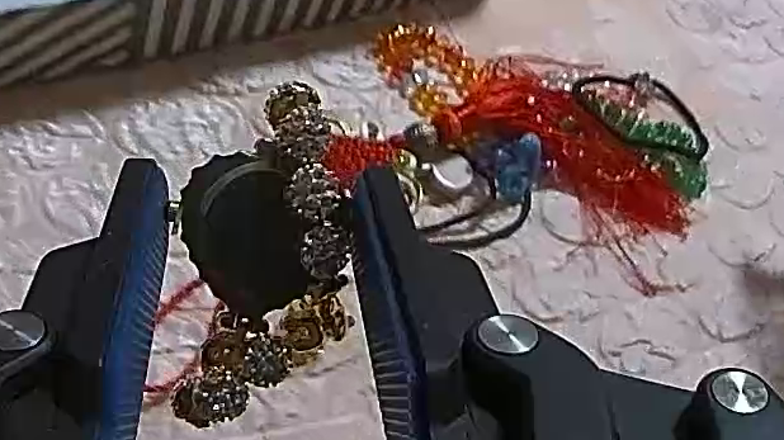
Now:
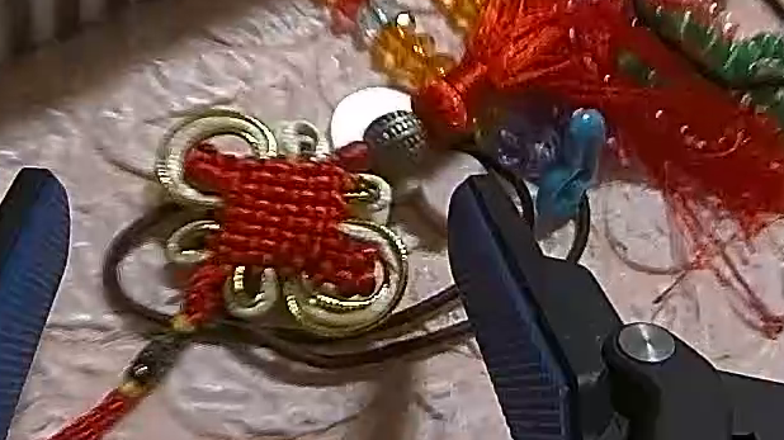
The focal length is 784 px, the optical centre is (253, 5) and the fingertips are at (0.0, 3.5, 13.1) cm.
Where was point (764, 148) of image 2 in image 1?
[654, 188]
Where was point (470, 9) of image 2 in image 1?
[470, 83]
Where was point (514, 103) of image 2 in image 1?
[489, 127]
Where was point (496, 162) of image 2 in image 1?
[477, 161]
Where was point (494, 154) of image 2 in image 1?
[474, 155]
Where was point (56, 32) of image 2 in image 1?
[210, 44]
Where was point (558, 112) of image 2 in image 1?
[514, 134]
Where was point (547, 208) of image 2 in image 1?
[503, 190]
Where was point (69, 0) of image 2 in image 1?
[216, 27]
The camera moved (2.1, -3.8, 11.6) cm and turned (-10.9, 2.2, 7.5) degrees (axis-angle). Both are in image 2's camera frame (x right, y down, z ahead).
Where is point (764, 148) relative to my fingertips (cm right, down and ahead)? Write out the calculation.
In image 1: (654, 188)
Lens distortion: large, but it has little effect on this depth
With the camera's turn undone = (654, 188) rotated by (10.9, -2.2, -7.5) degrees = (620, -15)
Parallax in y = -15 - 148 = -163 px
Pixels from centre = -15 - 5 = -20 px
Depth = (focal length × move down - pixels from centre × move ahead) / parallax = (784 × (-3.8) - (-20) × 11.6) / (-163) = (-2979.2 - (-232)) / (-163) = -2747.2 / (-163) = 16.9 cm
Right of the camera ≈ 13.2 cm
Down from the camera ≈ 3.7 cm
Offset = (right, down, depth) - fingertips = (13.2, 3.7, 16.9) - (0.0, 3.5, 13.1) = (13.2, 0.2, 3.8) cm
Between the fingers? no
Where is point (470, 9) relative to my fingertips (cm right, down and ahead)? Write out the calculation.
In image 1: (470, 83)
Lens distortion: small
With the camera's turn undone = (470, 83) rotated by (10.9, -2.2, -7.5) degrees = (437, -93)
Parallax in y = -93 - 9 = -102 px
Pixels from centre = -93 - 5 = -98 px
Depth = (focal length × move down - pixels from centre × move ahead) / parallax = (784 × (-3.8) - (-98) × 11.6) / (-102) = (-2979.2 - (-1136.8)) / (-102) = -1842.4 / (-102) = 18.1 cm
Right of the camera = (x - centre x) × depth / focal length = (470 - 253) × 18.1 / 784 = 5.0 cm
Down from the camera = (y - centre y) × depth / focal length = (9 - 5) × 18.1 / 784 = 0.1 cm
Offset = (right, down, depth) - fingertips = (5.0, 0.1, 18.1) - (0.0, 3.5, 13.1) = (5.0, -3.4, 5.0) cm
Between the fingers? no
